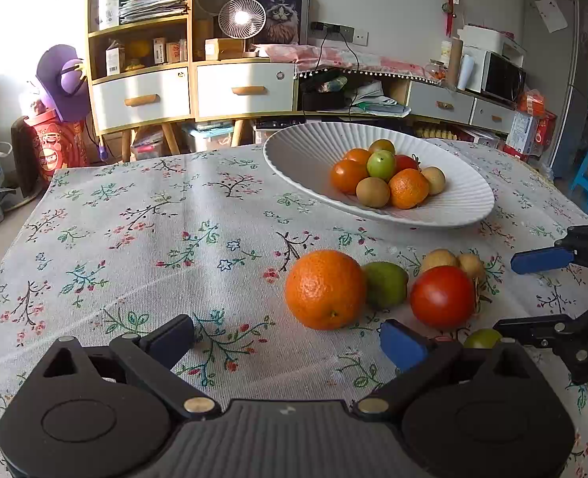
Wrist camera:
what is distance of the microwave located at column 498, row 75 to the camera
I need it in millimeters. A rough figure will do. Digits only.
1134

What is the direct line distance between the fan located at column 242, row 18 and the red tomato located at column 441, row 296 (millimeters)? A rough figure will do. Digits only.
1180

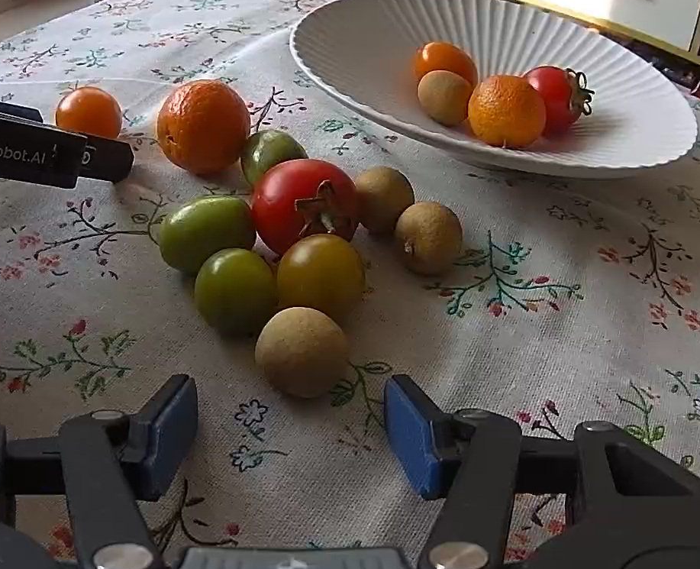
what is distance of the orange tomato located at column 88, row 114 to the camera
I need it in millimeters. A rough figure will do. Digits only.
237

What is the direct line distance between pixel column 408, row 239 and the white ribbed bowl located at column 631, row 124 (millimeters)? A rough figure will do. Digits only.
149

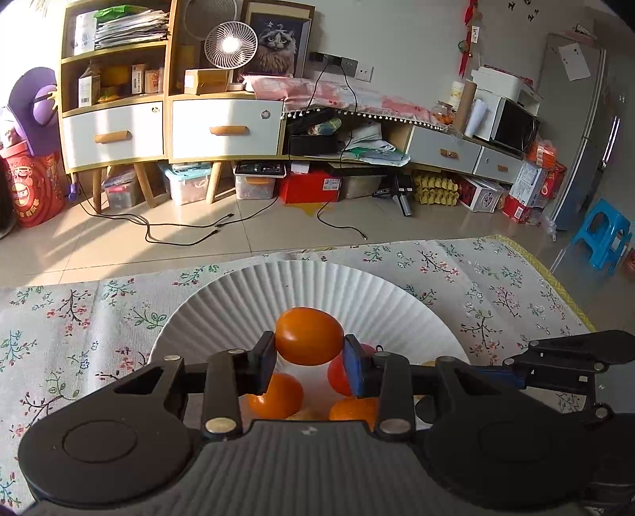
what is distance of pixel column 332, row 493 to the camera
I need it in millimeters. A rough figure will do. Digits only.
41

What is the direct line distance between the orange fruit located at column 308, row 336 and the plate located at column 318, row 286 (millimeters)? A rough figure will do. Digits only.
99

